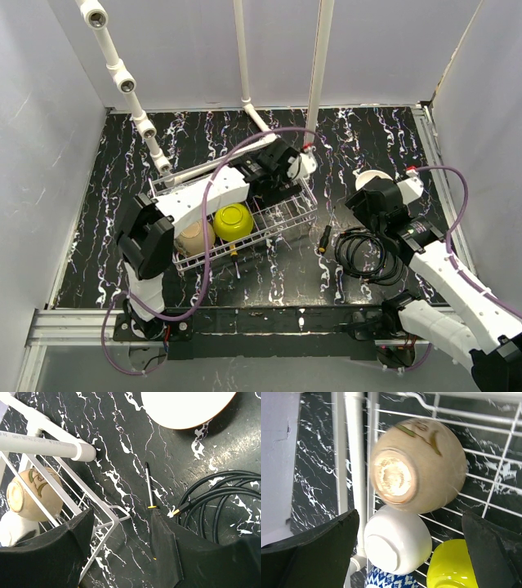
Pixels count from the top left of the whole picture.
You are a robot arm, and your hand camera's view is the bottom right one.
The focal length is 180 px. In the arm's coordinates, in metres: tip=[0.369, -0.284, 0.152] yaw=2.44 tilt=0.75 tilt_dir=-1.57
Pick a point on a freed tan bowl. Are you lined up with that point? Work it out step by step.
Freed tan bowl: pixel (418, 465)
Spot straight below the gripper: (427, 500)
Error right in the picture: about -0.008 m
Error up in the picture: about 0.035 m
Picture right, in the arm's axes = (cos(yaw), sin(yaw)) = (cos(2.44), sin(2.44)) = (-0.764, 0.645)
Picture up, in the arm's axes = (-sin(yaw), cos(yaw)) = (-0.645, -0.764)
Move = error right * picture right + error up * picture up = -0.008 * (-0.764, 0.645) + 0.035 * (-0.645, -0.764) = (-0.016, -0.032) m
New position = tip + move = (0.369, -0.284) + (-0.016, -0.032) = (0.353, -0.316) m
Distance to move = sqrt((-0.016)^2 + (-0.032)^2) = 0.036 m
Lined up (within 0.02 m)? 0.036 >= 0.02, so no
